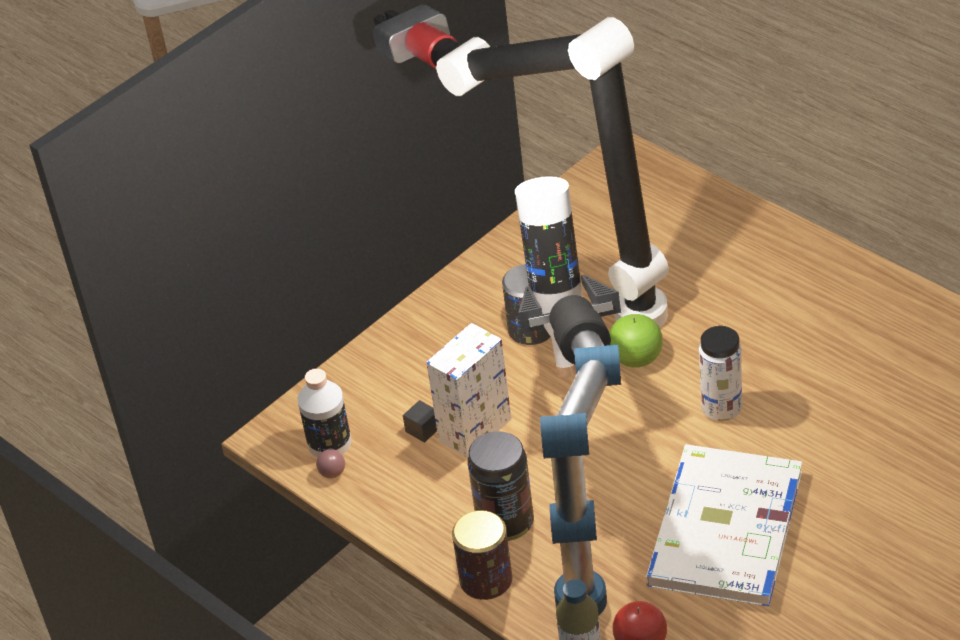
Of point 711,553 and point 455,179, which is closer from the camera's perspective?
point 711,553

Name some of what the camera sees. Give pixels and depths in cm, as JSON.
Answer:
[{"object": "box", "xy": [469, 388], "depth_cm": 310.8}, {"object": "cube", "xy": [420, 421], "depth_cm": 319.8}]

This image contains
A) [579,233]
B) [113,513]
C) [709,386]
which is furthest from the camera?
[113,513]

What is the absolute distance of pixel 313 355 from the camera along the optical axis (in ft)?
12.400

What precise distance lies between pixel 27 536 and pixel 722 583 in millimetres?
950

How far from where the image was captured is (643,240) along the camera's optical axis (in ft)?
10.625

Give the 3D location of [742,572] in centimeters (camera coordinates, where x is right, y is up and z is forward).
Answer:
(35.8, -34.4, 295.8)

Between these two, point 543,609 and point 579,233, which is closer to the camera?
point 543,609

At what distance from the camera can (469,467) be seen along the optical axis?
2997 millimetres

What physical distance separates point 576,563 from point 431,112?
1105 millimetres

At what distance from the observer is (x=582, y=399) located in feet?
9.194

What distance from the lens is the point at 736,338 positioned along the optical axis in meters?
3.105

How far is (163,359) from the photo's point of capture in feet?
11.437

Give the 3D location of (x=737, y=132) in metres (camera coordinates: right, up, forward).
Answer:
(0.579, 0.422, 4.882)

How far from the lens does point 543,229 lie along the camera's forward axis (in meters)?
3.068

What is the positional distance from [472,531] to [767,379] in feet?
1.868

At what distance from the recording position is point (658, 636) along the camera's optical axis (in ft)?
9.401

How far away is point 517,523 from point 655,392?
1.127ft
